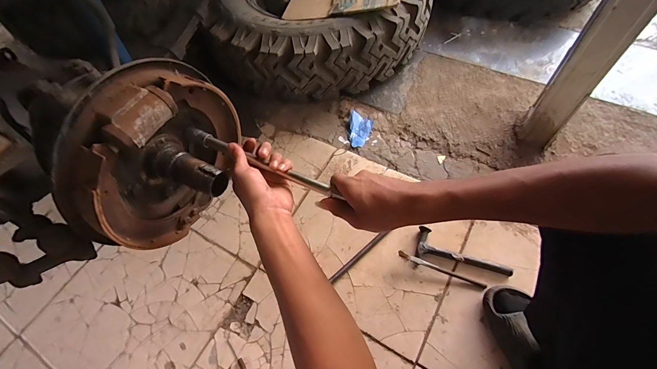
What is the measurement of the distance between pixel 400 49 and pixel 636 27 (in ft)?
1.663

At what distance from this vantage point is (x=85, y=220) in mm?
376

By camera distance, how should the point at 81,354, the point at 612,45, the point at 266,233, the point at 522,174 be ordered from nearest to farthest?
the point at 522,174 → the point at 266,233 → the point at 612,45 → the point at 81,354

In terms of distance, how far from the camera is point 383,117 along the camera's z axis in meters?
0.930

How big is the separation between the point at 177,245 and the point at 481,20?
116.5 centimetres

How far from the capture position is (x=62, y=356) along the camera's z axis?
2.213 feet

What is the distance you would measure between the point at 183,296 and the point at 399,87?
828 mm

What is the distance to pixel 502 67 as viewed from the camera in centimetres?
97.5

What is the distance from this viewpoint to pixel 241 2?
0.956 metres

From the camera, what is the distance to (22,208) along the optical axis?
44.8 cm

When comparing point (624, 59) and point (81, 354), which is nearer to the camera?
point (81, 354)

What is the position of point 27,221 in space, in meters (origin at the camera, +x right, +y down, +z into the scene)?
(-0.409, 0.051, 0.426)

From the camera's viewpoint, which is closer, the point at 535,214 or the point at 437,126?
the point at 535,214

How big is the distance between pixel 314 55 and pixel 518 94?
0.603 m

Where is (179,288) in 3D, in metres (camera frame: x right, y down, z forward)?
(-0.349, 0.245, 0.735)

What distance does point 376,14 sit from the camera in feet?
2.770

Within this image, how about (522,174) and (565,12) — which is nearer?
(522,174)

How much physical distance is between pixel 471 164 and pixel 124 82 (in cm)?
76.8

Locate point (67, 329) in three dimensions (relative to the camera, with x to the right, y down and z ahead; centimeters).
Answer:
(-58.2, 32.5, 70.1)

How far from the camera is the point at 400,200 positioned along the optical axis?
347 mm

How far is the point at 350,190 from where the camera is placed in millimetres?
380

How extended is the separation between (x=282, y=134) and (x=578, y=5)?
1.017 m

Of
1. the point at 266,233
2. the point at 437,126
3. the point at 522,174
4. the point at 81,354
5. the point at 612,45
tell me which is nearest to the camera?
the point at 522,174
